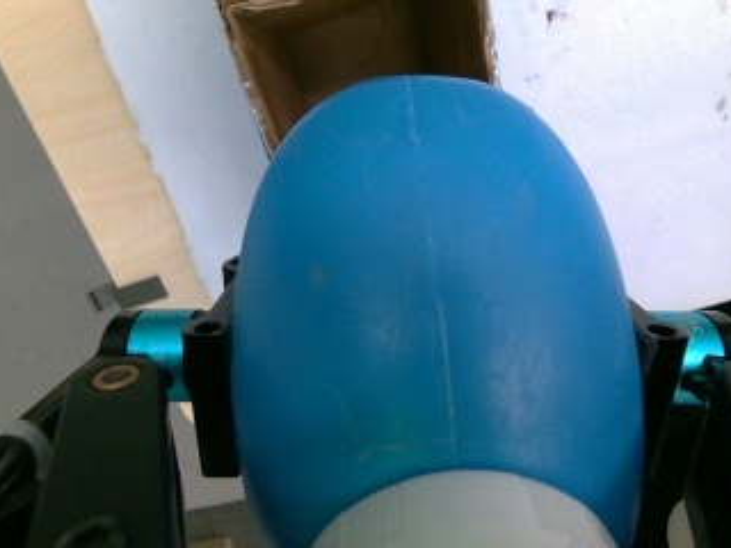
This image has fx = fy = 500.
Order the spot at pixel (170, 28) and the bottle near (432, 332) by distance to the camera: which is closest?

bottle near (432, 332)

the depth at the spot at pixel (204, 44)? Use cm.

35.7

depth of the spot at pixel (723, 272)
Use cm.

40.3

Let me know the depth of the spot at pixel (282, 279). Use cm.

7.3

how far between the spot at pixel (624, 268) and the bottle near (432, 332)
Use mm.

395

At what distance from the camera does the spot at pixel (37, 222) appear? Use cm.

108.1

